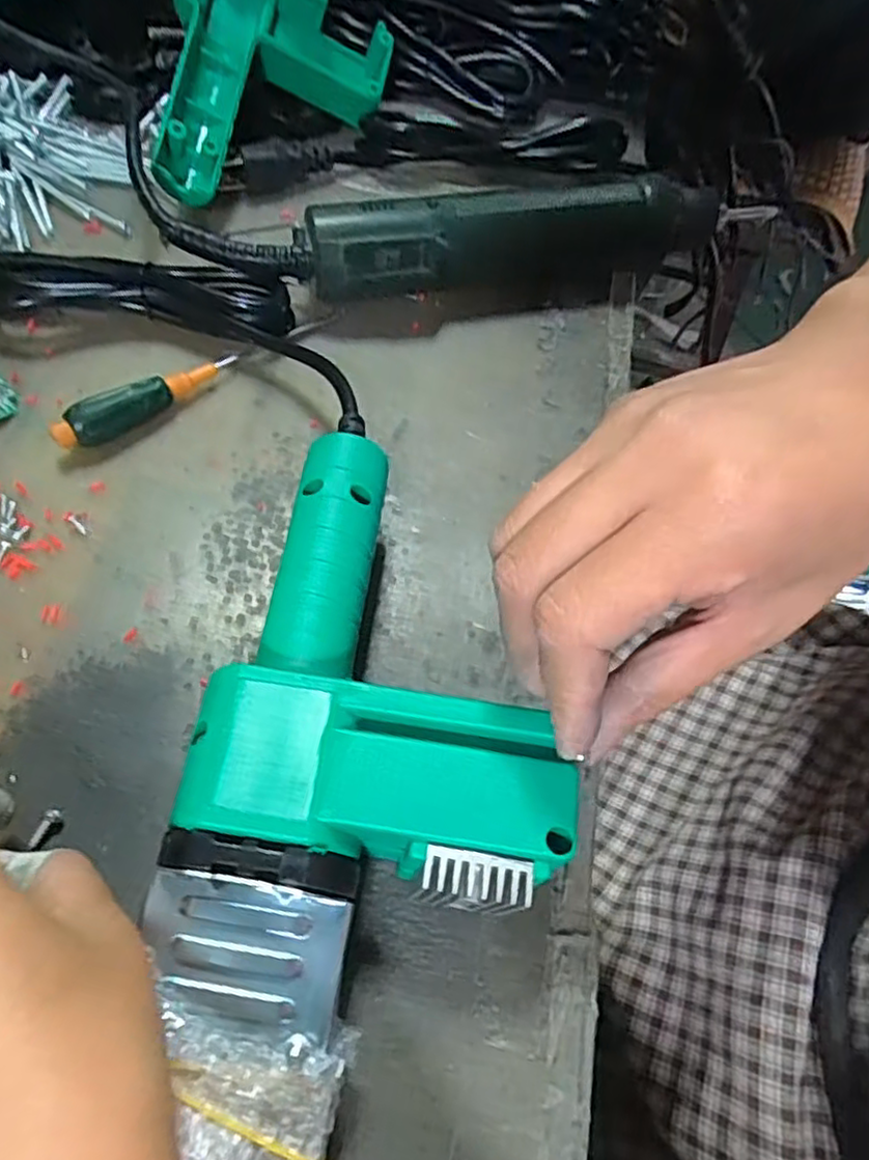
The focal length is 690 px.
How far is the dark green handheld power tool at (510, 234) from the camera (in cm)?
35.4
